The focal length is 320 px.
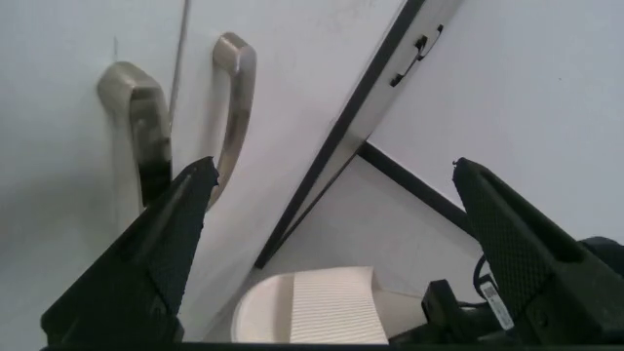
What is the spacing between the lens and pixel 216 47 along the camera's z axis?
0.159 metres

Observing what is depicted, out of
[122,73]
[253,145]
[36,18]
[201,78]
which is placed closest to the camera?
[36,18]

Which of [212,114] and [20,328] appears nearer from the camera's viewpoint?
[20,328]

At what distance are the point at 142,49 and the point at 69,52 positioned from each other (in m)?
0.028

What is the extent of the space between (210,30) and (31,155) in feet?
0.296

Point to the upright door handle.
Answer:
(234, 102)

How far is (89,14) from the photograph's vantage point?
0.331 feet

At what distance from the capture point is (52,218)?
0.393 ft

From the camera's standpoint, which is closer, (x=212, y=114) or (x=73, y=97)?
(x=73, y=97)

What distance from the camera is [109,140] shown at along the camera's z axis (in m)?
0.129

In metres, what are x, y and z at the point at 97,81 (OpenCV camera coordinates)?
(-0.076, -0.035, 0.114)

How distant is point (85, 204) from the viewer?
0.432 feet

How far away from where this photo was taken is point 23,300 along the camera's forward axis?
12.6 centimetres

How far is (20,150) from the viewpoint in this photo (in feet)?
0.327

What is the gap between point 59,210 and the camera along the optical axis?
4.77 inches

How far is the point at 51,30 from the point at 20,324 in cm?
11.9

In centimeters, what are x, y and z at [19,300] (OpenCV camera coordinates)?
(-11.5, 4.8, 12.5)

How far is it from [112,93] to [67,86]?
0.013 metres
